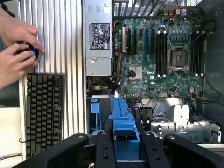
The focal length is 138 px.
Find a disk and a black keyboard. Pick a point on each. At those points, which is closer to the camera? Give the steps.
Disk: at (123, 122), depth: about 11.9 cm
Black keyboard: at (43, 112), depth: about 48.4 cm
Comparison: 11.9 < 48.4
Closer: disk
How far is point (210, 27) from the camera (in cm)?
45.4
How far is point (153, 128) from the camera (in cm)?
42.7
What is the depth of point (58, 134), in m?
0.497
